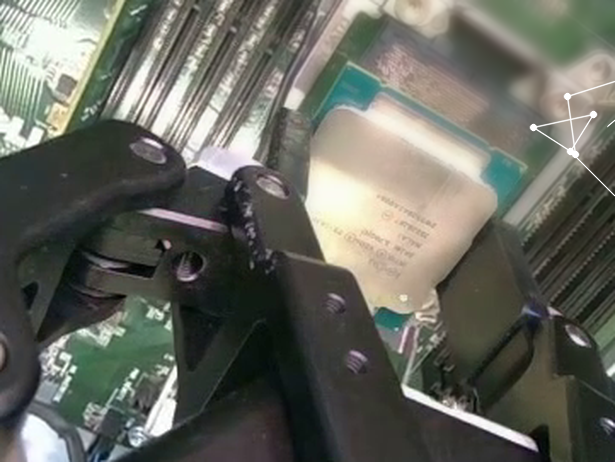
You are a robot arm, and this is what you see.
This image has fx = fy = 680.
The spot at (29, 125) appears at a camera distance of 0.190m.
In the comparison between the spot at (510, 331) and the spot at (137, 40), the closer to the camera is the spot at (510, 331).
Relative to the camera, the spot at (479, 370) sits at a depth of 0.128m.
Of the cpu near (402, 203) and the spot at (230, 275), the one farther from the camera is the cpu near (402, 203).
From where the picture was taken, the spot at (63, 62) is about 0.181m away.
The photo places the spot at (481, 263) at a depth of 0.143m.
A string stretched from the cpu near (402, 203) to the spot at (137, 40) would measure 0.081m.
